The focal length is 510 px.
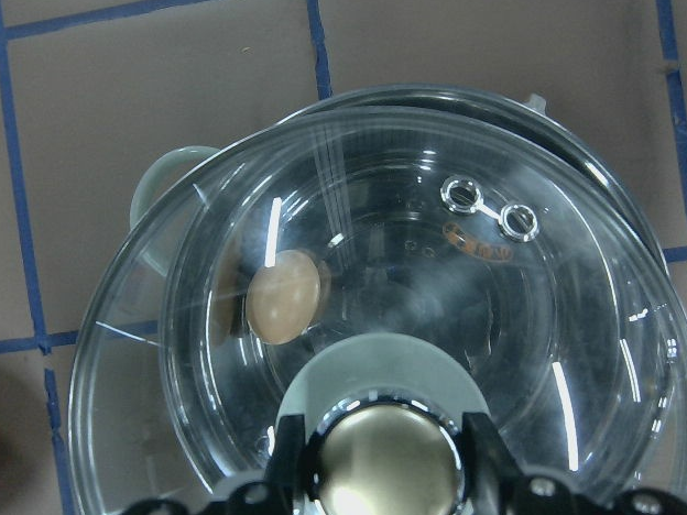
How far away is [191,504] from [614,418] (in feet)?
0.611

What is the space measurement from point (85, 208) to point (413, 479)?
1.135 feet

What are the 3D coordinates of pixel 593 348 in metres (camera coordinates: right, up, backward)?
(0.108, -0.039, -0.221)

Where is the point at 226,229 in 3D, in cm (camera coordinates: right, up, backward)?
(-5.2, 1.2, -22.7)

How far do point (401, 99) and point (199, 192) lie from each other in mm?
90

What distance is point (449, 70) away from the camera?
1.198 feet

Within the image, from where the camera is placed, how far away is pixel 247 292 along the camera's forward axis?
25.3cm

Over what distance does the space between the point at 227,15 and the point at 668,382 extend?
1.177 feet

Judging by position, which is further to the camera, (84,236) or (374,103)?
(84,236)

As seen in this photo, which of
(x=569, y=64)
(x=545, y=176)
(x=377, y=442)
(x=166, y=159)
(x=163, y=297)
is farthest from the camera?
(x=569, y=64)

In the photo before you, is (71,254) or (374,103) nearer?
(374,103)

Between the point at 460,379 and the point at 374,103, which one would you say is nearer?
the point at 460,379

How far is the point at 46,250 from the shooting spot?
15.44 inches

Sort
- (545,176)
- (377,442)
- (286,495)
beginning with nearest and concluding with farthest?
(286,495), (377,442), (545,176)

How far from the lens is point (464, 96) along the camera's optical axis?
0.676 ft

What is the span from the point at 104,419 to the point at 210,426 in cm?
5.0

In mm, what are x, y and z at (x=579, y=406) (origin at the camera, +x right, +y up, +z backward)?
(105, -66, -226)

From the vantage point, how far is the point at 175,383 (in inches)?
9.16

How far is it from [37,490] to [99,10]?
0.371 meters

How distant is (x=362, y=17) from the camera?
37.0 centimetres

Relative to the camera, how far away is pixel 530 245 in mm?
229

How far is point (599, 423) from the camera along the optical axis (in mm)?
219

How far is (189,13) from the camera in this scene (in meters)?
0.380
